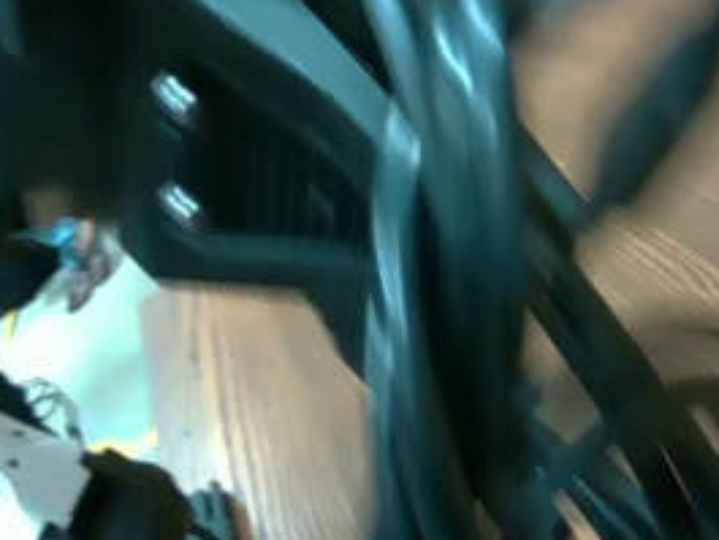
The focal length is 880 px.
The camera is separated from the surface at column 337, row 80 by 13cm.
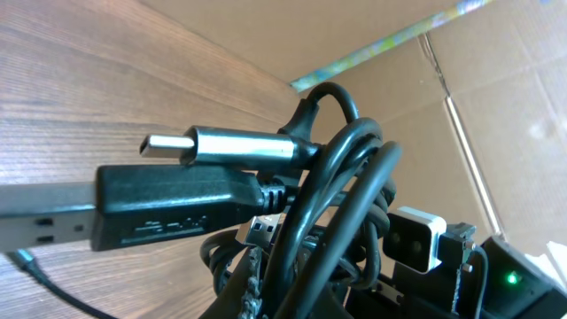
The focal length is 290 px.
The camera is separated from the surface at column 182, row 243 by 47cm.
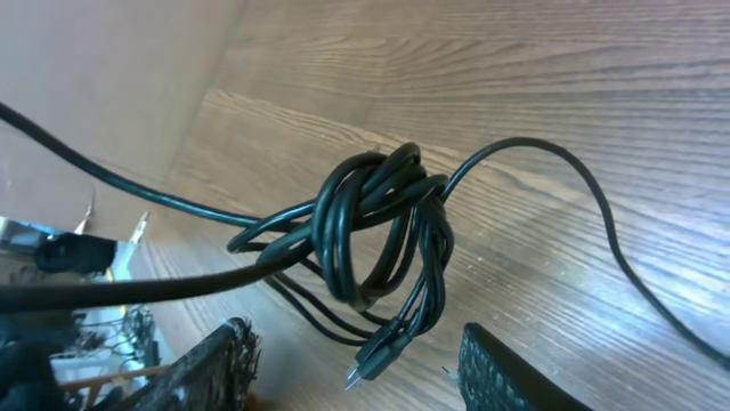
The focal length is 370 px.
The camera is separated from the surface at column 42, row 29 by 62cm.
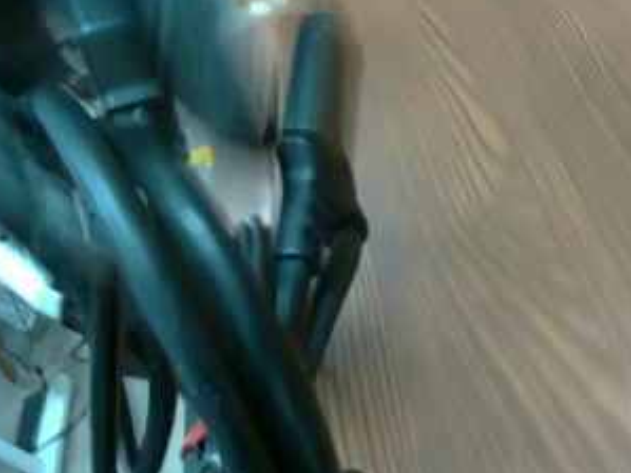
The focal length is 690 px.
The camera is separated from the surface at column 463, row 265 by 46cm.
